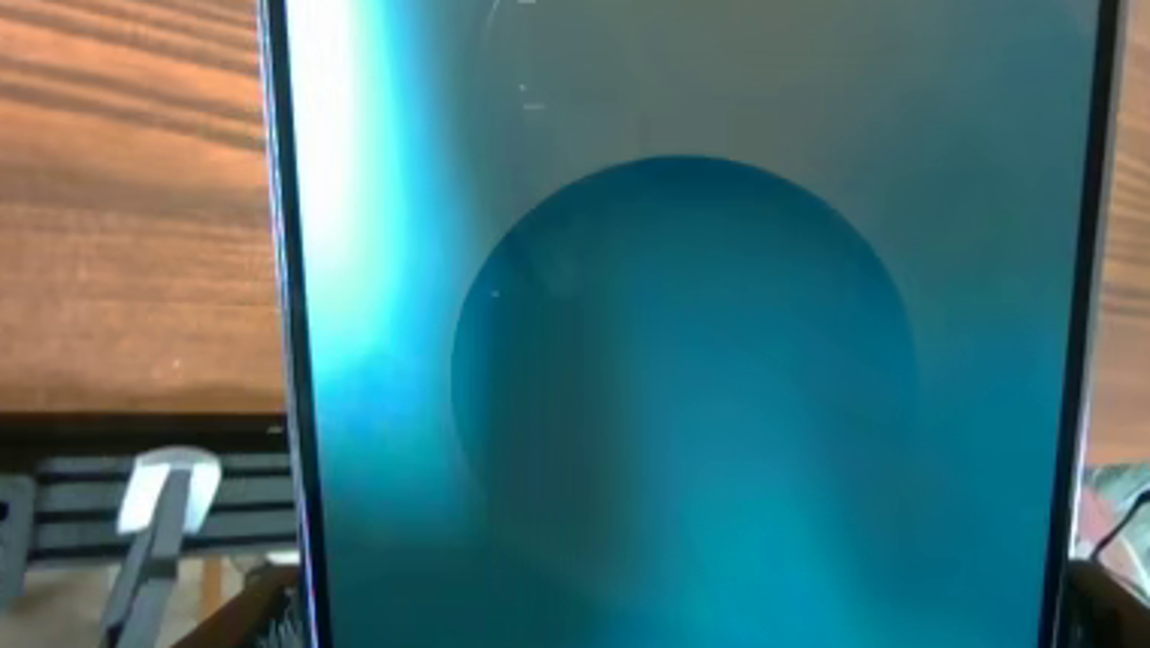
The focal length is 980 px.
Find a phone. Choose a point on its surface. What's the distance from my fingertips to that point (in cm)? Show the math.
Where the fingertips would meet: pixel (673, 619), depth ≈ 9.5 cm
Phone: pixel (691, 68), depth ≈ 8.2 cm
Forward = object depth - fingertip depth = 8.2 - 9.5 = -1.3 cm
Right of the fingertips ≈ 0.2 cm
Down from the fingertips ≈ -5.1 cm
Distance = sqrt(forward^2 + right^2 + down^2) = sqrt((-1.3)^2 + 0.2^2 + (-5.1)^2) = 5.3 cm
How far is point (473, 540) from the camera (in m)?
0.091
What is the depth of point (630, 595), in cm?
9.3
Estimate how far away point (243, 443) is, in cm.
33.8
